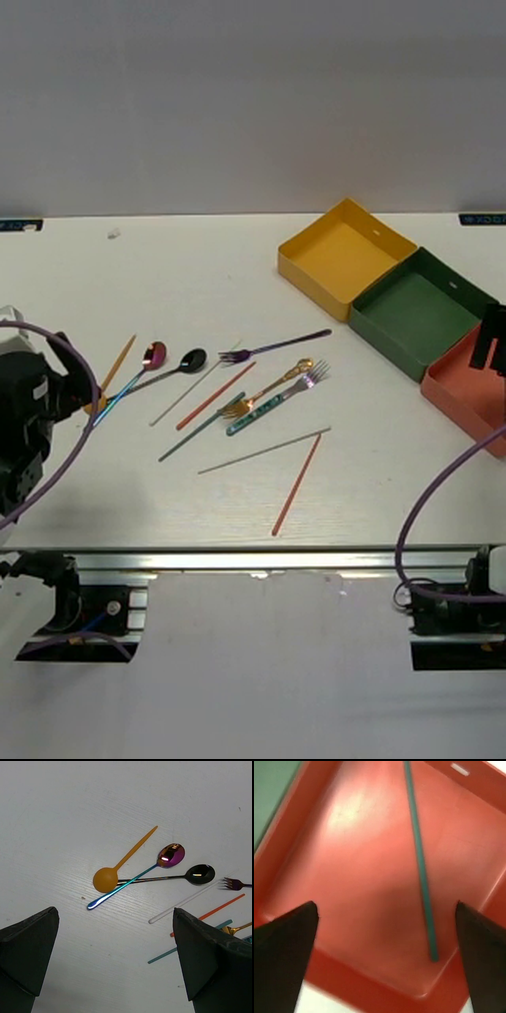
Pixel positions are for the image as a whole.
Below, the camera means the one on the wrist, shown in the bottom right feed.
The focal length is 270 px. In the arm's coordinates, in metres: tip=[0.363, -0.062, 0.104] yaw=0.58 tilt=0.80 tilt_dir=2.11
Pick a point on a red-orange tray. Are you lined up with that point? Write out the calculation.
Red-orange tray: pixel (348, 846)
Where the gripper would land if lowered vertically: (385, 886)
Error right in the picture ≈ -0.033 m
Error up in the picture ≈ 0.036 m
Picture right, in the arm's axes = (cos(yaw), sin(yaw)) = (cos(0.58), sin(0.58)) = (0.836, 0.548)
Picture up, in the arm's axes = (-sin(yaw), cos(yaw)) = (-0.548, 0.836)
Move = error right × picture right + error up × picture up = -0.033 × (0.836, 0.548) + 0.036 × (-0.548, 0.836) = (-0.047, 0.012) m
Goal = tip + move = (0.363, -0.062) + (-0.047, 0.012) = (0.316, -0.050) m
Length of the move = √((-0.047)² + 0.012²) = 0.049 m
Lined up (within 0.02 m)? 0.049 ≥ 0.02, so no
